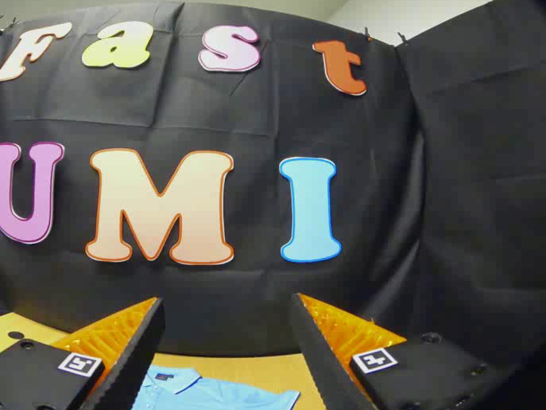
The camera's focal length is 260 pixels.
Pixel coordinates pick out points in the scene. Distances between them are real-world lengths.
**Distance of the point at [327, 209] relative to the point at [152, 55]? No need to be exact. Answer in a sentence.**
Taking depth into account, the point at [152, 55] and the point at [327, 209] are 74 centimeters apart.

**More than 90 centimeters between the camera and the point at [152, 55]?**
No

**Guess how far the point at [254, 294] is from the lens. No need to be exact. Answer in a sentence.**
The estimated depth of the point at [254, 294] from the camera is 60 centimeters.

**Depth of the point at [137, 76] from the viewer? No need to be exact. Answer in a sentence.**
The point at [137, 76] sits 57 centimeters from the camera.

**Please compute the straight-line distance between the point at [214, 87] and the point at [137, 76]. No need to be exact. Answer in a sentence.**
The vector from the point at [214, 87] to the point at [137, 76] has a length of 24 centimeters.

**Is the point at [214, 87] less than 100 centimeters out from the lens?**
Yes

**need distance the point at [254, 294] to the point at [231, 7]
No need to be exact. Answer in a sentence.**
The real-world distance between the point at [254, 294] and the point at [231, 7] is approximately 117 centimeters.

